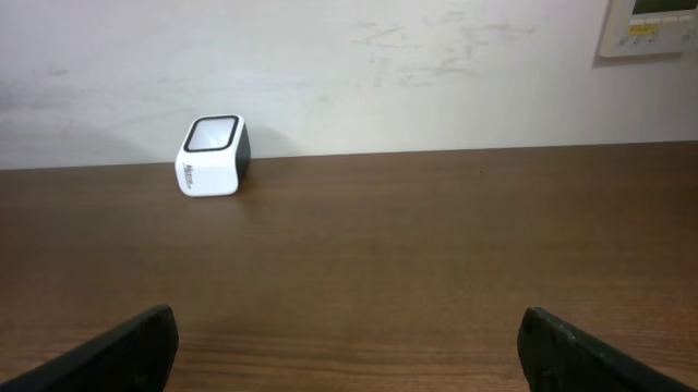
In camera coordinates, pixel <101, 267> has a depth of 402 millimeters.
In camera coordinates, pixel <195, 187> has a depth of 521 millimeters.
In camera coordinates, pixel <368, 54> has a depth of 546 millimeters.
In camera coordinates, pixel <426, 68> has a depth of 549 millimeters.
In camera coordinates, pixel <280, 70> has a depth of 568 millimeters.
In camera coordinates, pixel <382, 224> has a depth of 432 millimeters.
